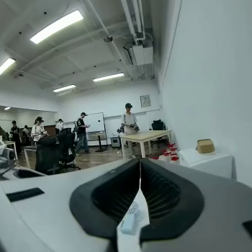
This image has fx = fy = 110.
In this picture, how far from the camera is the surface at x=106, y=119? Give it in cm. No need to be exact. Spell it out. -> Five hundred sixty-one centimetres.
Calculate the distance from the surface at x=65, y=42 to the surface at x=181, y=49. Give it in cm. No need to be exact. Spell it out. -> Three hundred twenty-six centimetres.
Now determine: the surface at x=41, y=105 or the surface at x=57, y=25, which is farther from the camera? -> The surface at x=41, y=105.
